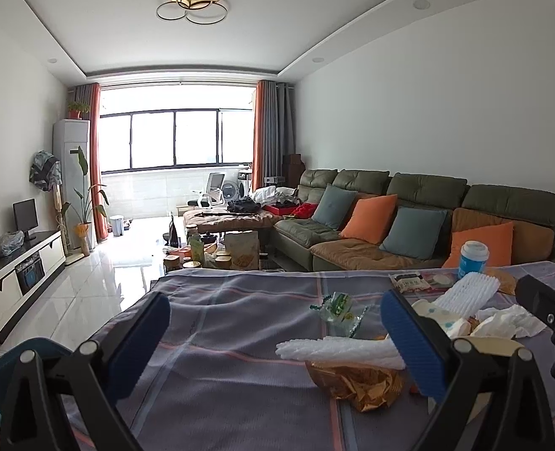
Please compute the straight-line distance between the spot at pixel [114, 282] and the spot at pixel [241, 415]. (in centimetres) 231.9 cm.
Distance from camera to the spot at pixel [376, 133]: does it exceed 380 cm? No.
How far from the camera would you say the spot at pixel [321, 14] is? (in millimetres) 1820 mm.
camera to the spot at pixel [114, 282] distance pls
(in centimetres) 195.8 cm.
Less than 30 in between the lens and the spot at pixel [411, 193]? No.
